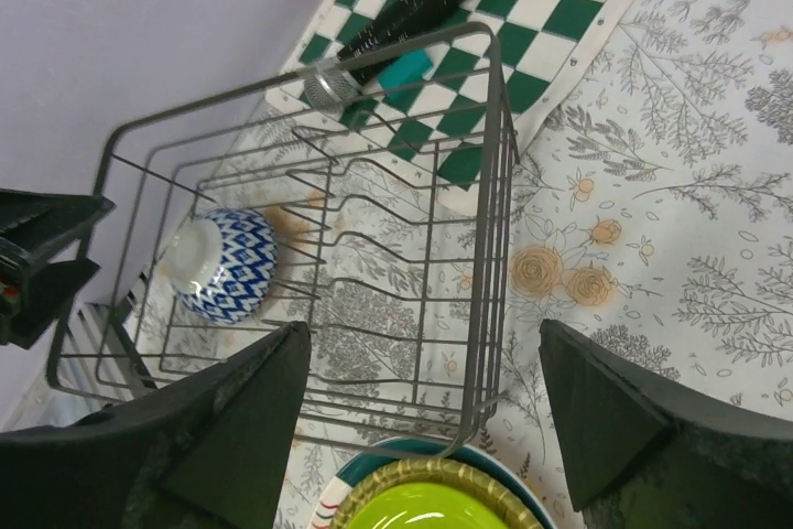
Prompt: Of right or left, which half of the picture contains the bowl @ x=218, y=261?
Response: left

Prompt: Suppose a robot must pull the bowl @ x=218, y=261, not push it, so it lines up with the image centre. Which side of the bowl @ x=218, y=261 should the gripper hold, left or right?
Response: right

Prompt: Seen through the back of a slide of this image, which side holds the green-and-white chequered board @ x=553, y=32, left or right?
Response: left

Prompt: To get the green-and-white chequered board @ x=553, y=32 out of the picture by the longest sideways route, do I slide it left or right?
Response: left

